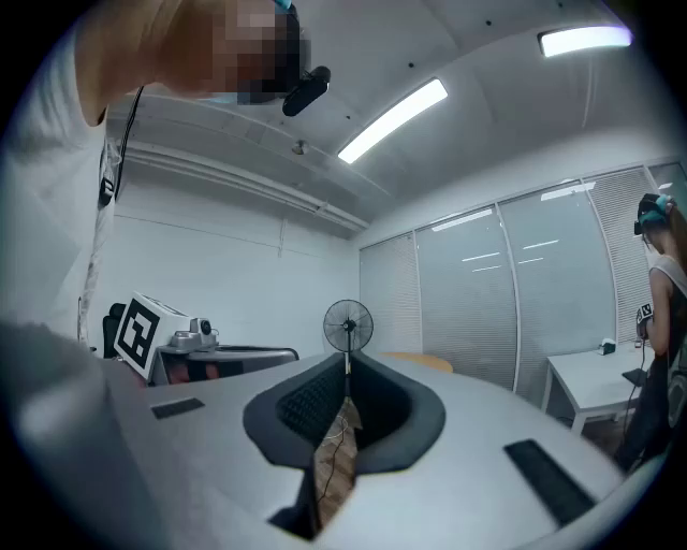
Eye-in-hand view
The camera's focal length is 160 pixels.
Range to the spot at (313,252) in metres? Answer in JSON.
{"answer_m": 2.53}
Range to the spot at (267,243) in metres? Answer in JSON.
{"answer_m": 2.10}
Range to the spot at (410,152) in metres? Answer in JSON.
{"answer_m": 2.11}
